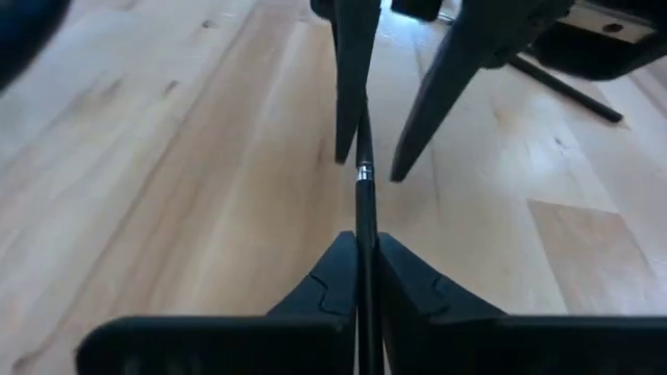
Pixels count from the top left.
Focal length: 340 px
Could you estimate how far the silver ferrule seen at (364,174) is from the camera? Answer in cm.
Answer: 11.5 centimetres
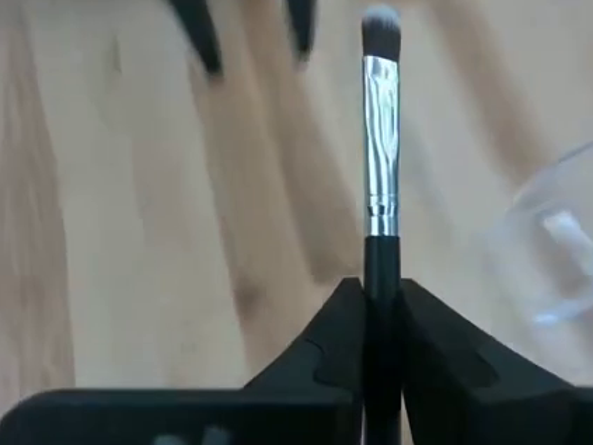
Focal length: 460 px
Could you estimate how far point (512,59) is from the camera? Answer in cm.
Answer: 31.0 centimetres
